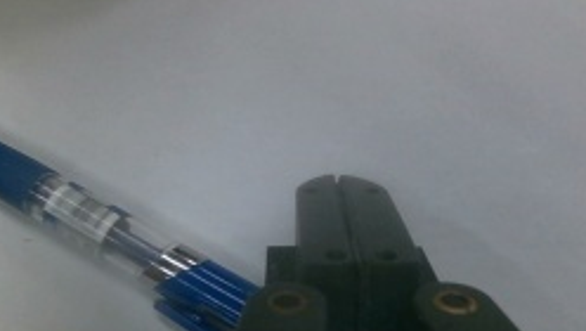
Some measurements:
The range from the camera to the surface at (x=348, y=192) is 9.7 cm.
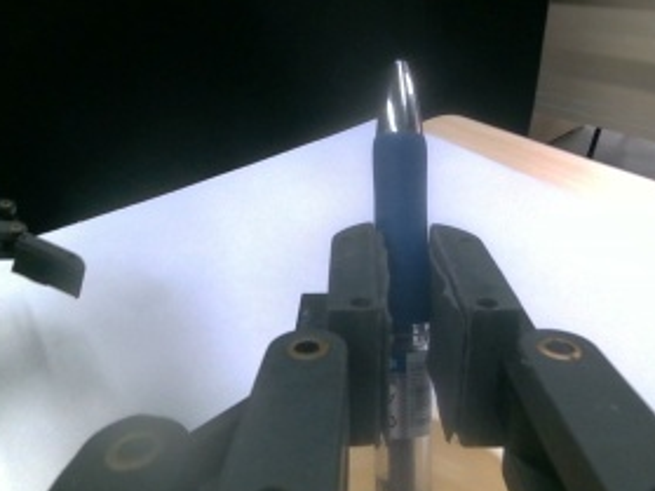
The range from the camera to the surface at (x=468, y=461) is 21.9 cm.
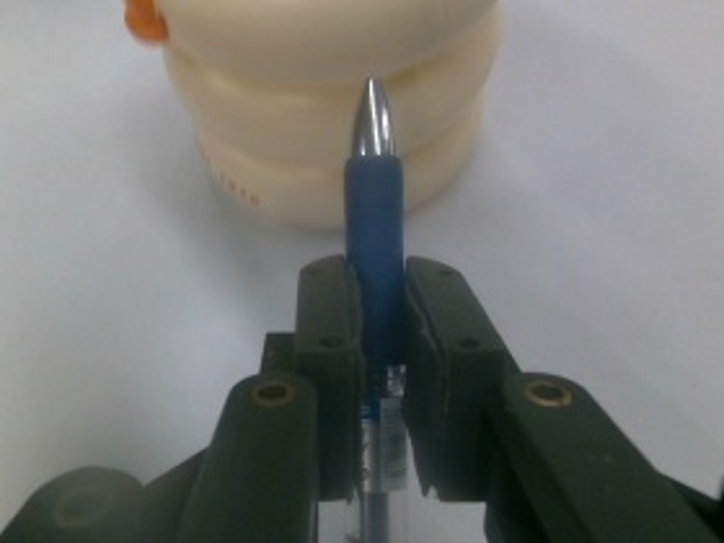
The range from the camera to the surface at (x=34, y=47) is 24.7 cm.
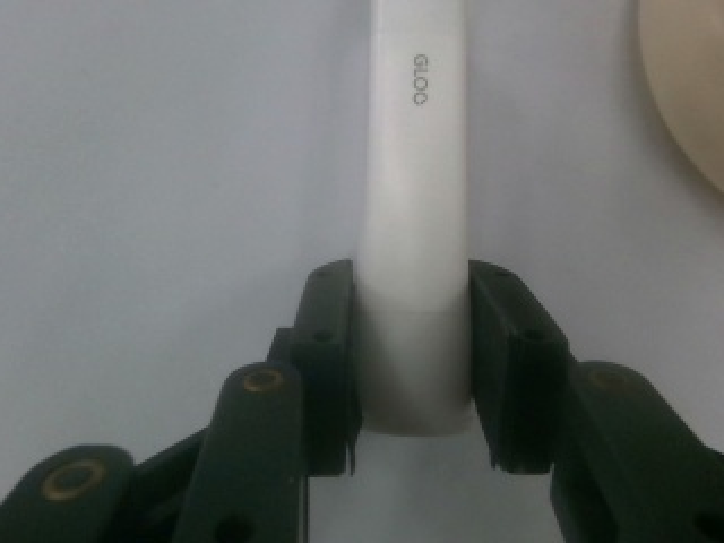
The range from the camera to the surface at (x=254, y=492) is 5.1 cm.
